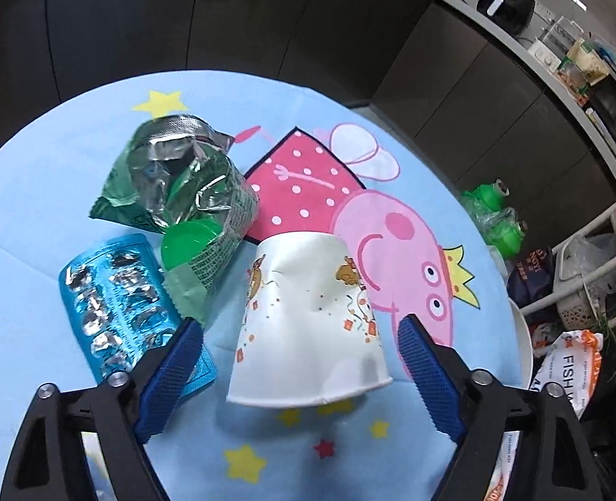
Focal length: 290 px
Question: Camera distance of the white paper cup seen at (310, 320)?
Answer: around 12.3 cm

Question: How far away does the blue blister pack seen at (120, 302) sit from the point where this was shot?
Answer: around 12.6 cm

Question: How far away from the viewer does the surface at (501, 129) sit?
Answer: around 93.3 cm

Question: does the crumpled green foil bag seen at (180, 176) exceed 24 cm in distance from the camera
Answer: no

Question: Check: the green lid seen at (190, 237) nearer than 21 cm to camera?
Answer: yes

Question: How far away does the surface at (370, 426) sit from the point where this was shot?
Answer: around 15.1 cm

